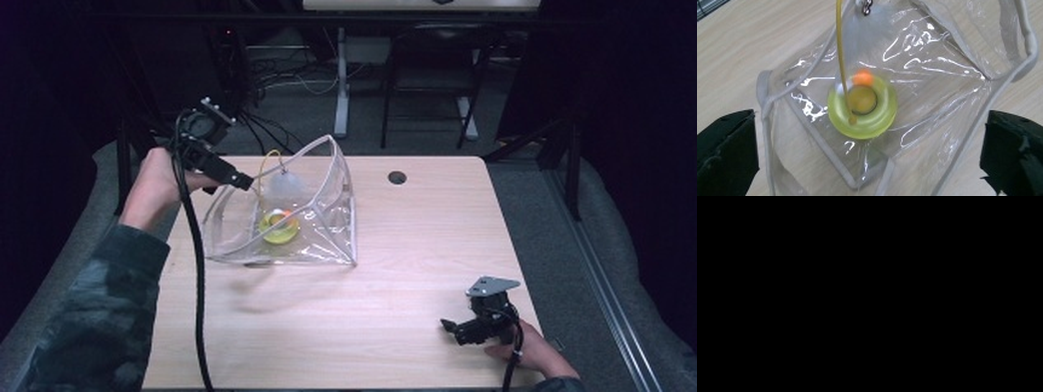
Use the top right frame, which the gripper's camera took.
Operator: Taking depth into account, what's the distance between the small orange bead at (863, 75) and the surface at (863, 35)?
Robot: about 0.095 m
Operator: what is distance between the surface at (946, 56) and the surface at (697, 31)
Robot: about 0.388 m
Operator: Pick the nearer of the surface at (895, 76) and the small orange bead at (863, 75).
Robot: the small orange bead at (863, 75)
